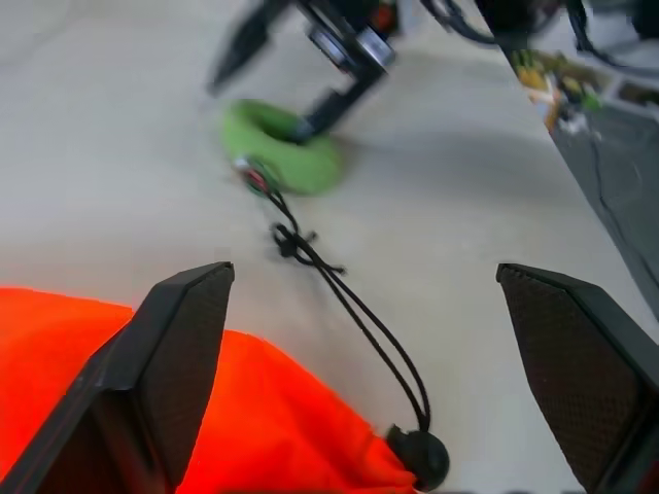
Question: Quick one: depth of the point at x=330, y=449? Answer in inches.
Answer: Maybe 5.3 in.

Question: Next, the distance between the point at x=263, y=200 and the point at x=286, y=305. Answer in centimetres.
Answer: I get 6.9 cm.

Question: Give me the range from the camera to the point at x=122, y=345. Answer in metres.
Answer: It's roughly 0.064 m from the lens.

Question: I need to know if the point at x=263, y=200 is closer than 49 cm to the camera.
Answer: Yes.

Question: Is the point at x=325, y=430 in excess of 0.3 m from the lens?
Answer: No.

